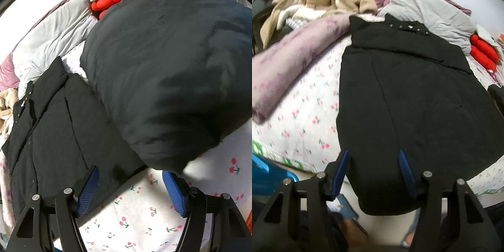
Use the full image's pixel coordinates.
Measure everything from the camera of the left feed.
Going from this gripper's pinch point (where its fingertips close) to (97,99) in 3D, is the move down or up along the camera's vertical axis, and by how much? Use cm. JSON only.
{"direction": "up", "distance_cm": 10.6}

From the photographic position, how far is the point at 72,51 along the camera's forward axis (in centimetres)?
46.4

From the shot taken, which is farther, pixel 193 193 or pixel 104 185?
pixel 104 185

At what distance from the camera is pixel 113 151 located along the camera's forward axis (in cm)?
18.4

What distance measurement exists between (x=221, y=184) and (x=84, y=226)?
0.241 m

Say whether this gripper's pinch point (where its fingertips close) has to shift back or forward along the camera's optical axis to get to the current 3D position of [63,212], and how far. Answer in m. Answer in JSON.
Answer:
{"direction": "back", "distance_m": 0.076}

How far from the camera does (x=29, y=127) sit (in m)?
0.366

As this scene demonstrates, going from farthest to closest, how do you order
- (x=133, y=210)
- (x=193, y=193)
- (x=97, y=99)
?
(x=97, y=99) → (x=133, y=210) → (x=193, y=193)

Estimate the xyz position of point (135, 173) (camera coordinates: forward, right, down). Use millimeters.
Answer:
(159, 13, 66)

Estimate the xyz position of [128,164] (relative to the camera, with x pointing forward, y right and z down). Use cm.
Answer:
(16.3, 0.4, 5.4)

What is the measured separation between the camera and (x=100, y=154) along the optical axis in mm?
192

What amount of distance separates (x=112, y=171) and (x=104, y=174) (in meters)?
0.015

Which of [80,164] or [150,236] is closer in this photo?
[150,236]

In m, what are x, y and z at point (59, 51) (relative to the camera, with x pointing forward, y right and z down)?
(0.568, -0.426, -0.488)

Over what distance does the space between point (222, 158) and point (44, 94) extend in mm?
540

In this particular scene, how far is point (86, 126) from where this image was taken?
0.233 meters

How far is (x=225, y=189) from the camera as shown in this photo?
0.321 feet

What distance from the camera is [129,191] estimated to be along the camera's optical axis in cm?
15.5

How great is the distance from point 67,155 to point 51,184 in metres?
0.088

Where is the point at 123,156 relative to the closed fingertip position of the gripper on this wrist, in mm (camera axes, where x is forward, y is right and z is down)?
(47, -11, -1)

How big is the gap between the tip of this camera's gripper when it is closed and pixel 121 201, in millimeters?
72

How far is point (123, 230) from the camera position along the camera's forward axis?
129 mm

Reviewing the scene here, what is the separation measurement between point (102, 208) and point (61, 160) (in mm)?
139

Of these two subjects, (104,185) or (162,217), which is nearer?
(162,217)

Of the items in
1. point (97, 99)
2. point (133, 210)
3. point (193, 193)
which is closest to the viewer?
point (193, 193)

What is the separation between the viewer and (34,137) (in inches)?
12.96

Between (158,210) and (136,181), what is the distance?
5.3cm
